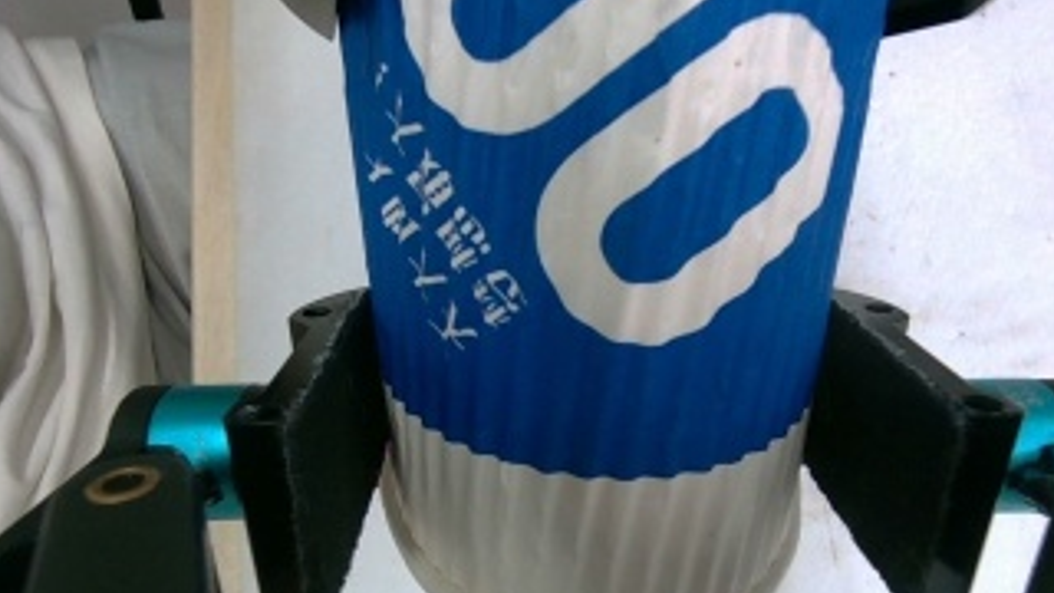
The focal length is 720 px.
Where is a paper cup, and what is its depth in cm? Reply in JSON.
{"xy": [607, 126], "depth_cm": 6.6}
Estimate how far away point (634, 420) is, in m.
0.08
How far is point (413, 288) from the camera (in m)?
0.08
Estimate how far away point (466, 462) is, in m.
0.09
